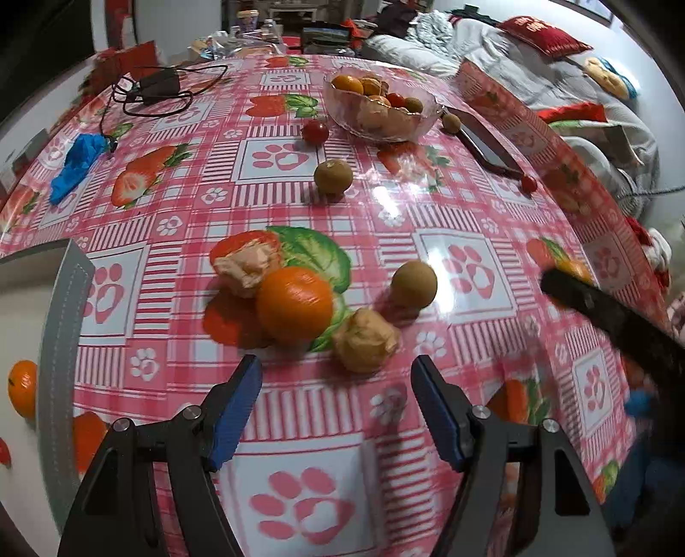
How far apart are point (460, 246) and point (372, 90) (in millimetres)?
188

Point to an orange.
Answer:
(22, 387)

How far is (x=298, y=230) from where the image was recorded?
159mm

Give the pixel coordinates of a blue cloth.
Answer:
(75, 158)

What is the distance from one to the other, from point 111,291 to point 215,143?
159mm

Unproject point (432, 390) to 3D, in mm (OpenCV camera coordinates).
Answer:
(36, 37, 89)

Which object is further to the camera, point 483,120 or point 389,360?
point 483,120

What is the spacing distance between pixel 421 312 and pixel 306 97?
0.291 m

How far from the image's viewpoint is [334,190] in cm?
16.8

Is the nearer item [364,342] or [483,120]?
[364,342]

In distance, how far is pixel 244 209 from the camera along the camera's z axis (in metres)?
0.162

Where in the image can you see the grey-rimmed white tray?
[64,321]

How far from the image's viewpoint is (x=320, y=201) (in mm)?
173

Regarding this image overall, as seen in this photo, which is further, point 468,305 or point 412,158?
point 412,158

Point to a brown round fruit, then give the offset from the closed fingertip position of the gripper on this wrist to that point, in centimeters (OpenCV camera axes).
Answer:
(413, 285), offset (4.0, -3.8, -0.3)

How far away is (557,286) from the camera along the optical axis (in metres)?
0.106

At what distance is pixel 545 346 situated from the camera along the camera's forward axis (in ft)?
0.475

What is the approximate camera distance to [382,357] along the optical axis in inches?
4.35

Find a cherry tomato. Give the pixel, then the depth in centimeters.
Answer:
[315, 130], 19.3 centimeters

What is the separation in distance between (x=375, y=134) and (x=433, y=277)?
0.160m

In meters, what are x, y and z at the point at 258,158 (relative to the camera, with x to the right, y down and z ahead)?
(-0.063, -0.109, 0.190)

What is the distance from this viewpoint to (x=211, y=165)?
18.1cm
